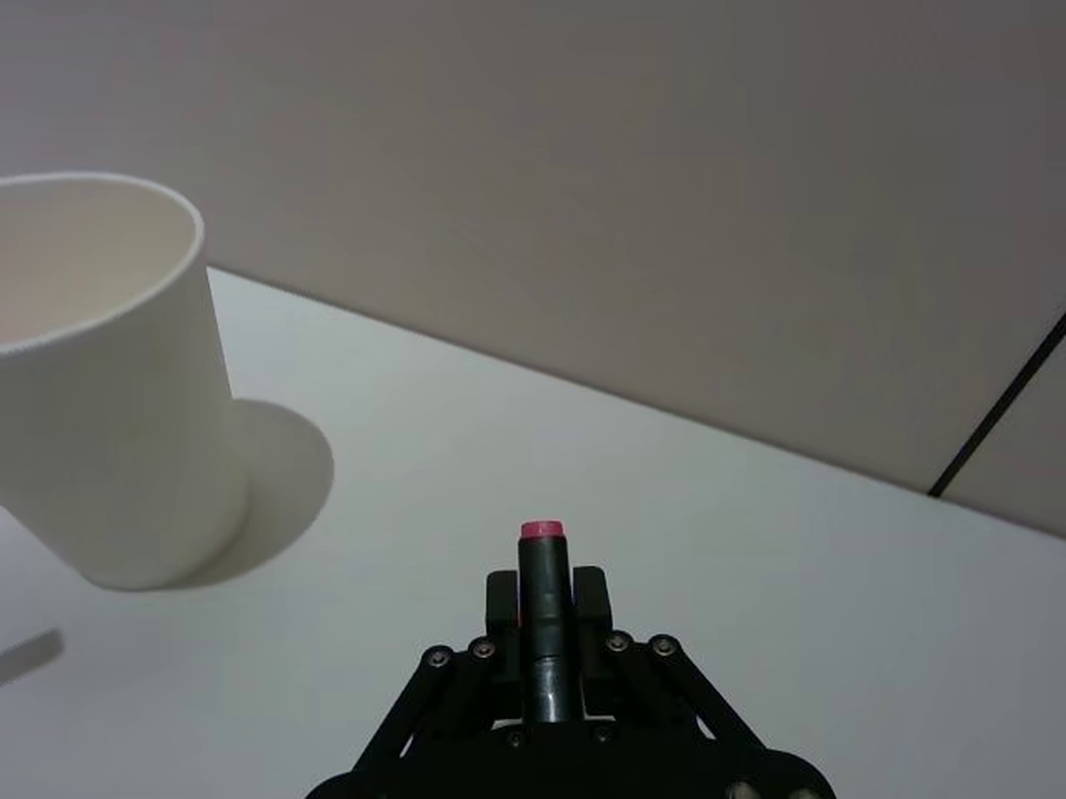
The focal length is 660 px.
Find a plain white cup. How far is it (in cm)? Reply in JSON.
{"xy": [120, 461], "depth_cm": 17.6}
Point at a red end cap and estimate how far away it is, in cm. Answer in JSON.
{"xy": [535, 528], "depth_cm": 16.0}
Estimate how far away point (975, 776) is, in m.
0.199
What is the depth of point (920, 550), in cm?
25.3
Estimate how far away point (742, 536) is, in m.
0.254
